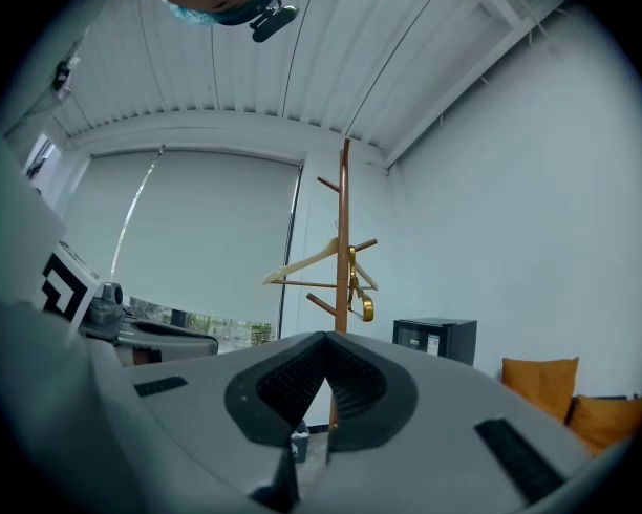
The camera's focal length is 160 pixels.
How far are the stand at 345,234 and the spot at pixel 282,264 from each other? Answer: around 1.04 metres
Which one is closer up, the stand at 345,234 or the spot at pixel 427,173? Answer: the stand at 345,234
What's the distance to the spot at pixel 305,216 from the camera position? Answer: around 1.32 metres
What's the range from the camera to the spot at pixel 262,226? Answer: around 1.42 metres
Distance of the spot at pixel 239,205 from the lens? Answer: around 1.39 metres
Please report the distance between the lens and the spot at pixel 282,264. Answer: around 1.41 metres
